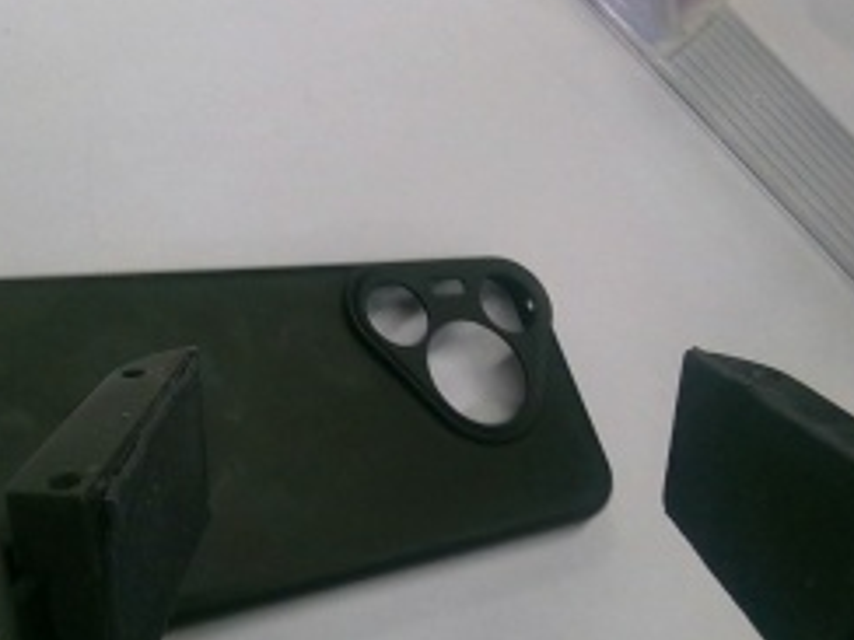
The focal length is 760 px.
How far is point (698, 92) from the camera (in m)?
0.315
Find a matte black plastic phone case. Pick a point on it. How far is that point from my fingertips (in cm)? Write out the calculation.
Where the fingertips would meet: pixel (428, 405), depth ≈ 11.2 cm
Matte black plastic phone case: pixel (362, 487), depth ≈ 16.8 cm
Ahead = object depth - fingertip depth = 16.8 - 11.2 = 5.6 cm
Right of the fingertips ≈ -1.0 cm
Down from the fingertips ≈ 1.9 cm
Distance = sqrt(ahead^2 + right^2 + down^2) = sqrt(5.6^2 + (-1.0)^2 + 1.9^2) = 6.0 cm
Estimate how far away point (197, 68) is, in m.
0.215
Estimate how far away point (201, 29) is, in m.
0.221
